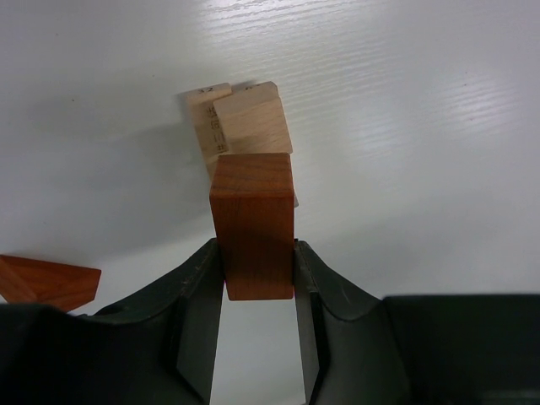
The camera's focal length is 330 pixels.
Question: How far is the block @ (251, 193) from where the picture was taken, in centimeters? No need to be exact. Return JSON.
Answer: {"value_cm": 11}

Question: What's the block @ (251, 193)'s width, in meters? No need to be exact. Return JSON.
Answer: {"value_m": 0.03}

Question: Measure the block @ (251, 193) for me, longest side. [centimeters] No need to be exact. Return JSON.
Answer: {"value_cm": 6}

